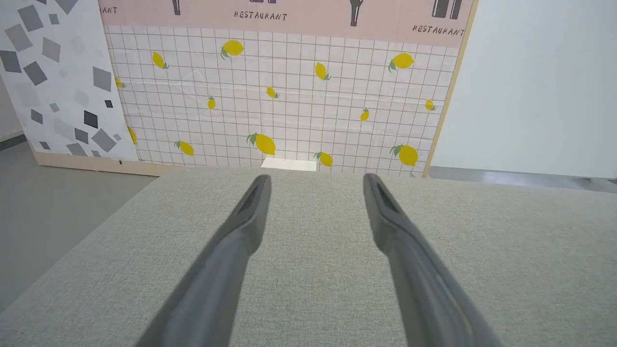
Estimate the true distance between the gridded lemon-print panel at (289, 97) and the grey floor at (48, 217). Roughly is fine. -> About 100 centimetres
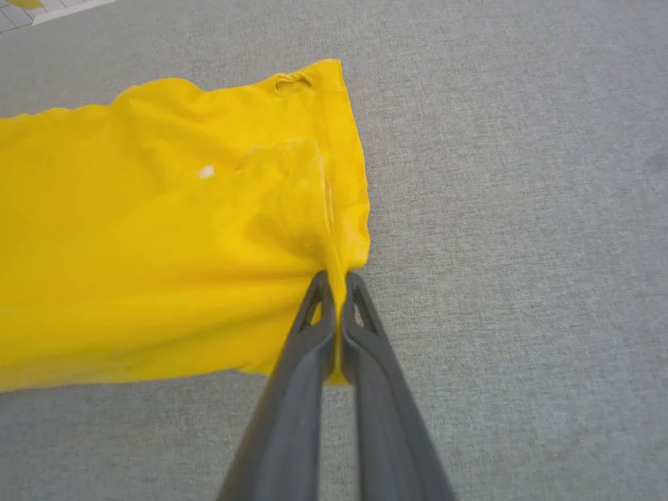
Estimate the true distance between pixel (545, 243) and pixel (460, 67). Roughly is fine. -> About 12 centimetres
